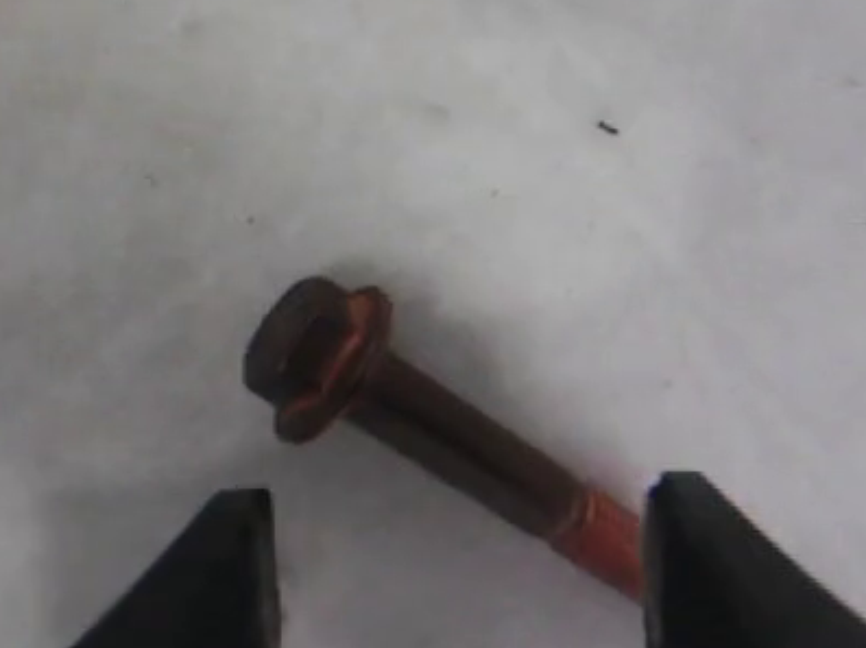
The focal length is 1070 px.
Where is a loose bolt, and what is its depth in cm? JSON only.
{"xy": [424, 422], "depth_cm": 14.3}
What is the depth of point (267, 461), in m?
0.152
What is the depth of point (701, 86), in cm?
14.7
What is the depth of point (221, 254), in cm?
14.4
